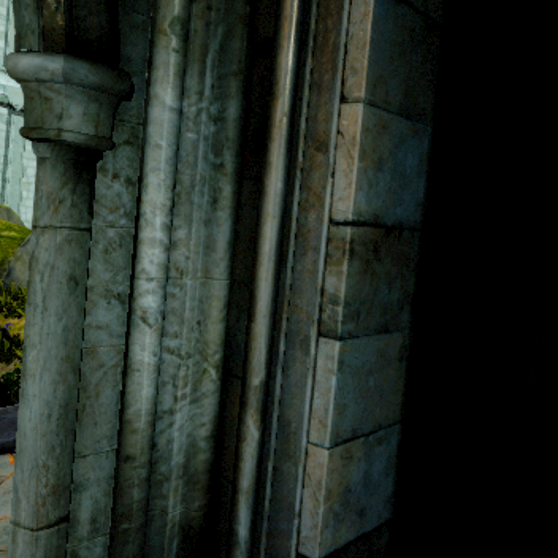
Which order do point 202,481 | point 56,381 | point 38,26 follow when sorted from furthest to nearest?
1. point 202,481
2. point 56,381
3. point 38,26

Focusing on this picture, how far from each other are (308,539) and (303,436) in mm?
297

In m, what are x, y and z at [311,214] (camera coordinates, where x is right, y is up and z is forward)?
(0.10, 0.18, 1.40)

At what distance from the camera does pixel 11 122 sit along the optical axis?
839 inches

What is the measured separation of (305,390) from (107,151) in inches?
32.8

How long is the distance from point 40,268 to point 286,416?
2.46ft

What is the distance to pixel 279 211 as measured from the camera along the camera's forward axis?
1.37m

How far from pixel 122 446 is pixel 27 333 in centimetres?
37

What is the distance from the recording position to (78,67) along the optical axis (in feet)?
3.95

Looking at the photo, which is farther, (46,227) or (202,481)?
(202,481)

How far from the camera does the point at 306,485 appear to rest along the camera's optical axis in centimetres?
148

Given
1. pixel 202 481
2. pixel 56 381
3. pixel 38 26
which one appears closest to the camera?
pixel 38 26

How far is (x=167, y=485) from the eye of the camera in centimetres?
148

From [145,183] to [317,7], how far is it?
2.16ft

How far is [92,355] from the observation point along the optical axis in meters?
1.43

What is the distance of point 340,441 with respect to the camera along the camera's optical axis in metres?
1.46

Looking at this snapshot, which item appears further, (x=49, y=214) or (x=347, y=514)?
(x=347, y=514)

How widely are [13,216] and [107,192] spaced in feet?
50.4

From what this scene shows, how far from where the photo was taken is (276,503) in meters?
1.51

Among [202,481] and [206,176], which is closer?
[206,176]

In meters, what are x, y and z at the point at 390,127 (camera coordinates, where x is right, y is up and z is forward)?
(0.32, 0.44, 1.40)

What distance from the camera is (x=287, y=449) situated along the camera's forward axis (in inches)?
58.7

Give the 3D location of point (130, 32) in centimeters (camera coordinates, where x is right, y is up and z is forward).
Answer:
(-38, 65, 134)
